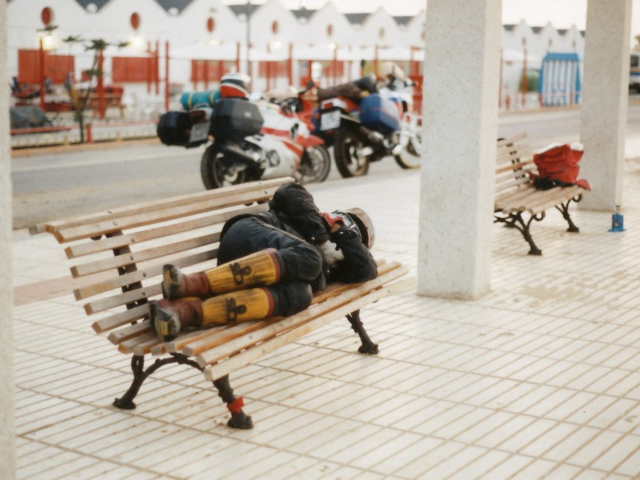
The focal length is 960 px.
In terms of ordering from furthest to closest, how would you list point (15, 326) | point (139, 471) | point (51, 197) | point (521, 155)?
point (51, 197), point (521, 155), point (15, 326), point (139, 471)

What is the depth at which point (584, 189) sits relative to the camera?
377 inches

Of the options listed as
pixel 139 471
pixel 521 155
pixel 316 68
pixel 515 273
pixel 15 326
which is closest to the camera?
pixel 139 471

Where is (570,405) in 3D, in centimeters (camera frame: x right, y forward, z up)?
(120, 461, -79)

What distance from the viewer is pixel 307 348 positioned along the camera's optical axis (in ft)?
18.4

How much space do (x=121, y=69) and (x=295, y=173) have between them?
900 inches

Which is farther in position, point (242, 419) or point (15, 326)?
point (15, 326)

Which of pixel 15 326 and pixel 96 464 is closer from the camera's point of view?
pixel 96 464

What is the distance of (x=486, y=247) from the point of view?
6836 mm

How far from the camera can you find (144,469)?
12.7 ft

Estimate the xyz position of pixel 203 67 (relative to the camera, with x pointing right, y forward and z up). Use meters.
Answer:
(-3.92, 32.42, 5.81)

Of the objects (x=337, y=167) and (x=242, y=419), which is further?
(x=337, y=167)

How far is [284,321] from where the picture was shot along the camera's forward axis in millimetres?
4602

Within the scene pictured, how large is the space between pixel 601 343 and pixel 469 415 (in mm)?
1539

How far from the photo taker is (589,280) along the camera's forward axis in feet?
24.2

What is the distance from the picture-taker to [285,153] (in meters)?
12.9

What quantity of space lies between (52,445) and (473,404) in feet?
6.40

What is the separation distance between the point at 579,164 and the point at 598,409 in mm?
6494

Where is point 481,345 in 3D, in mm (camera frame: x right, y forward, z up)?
(941, 5626, -617)

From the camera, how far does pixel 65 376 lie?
5.11m

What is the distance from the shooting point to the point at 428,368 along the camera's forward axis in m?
5.19

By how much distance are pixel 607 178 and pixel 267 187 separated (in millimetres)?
5933

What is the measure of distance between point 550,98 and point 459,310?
3590cm
